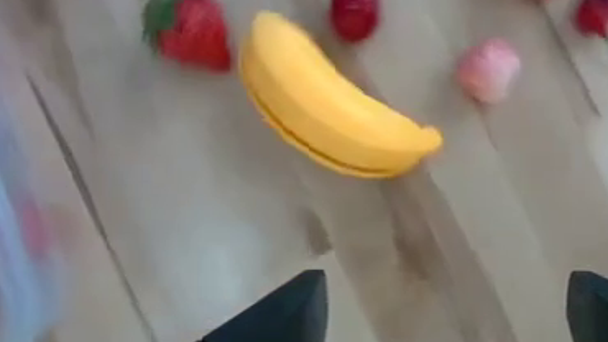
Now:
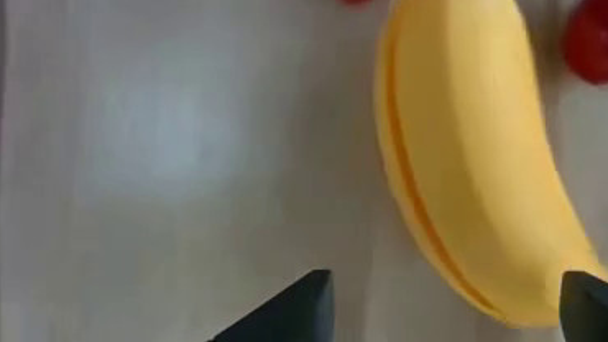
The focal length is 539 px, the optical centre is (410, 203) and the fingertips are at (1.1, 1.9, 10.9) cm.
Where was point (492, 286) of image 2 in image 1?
[374, 162]
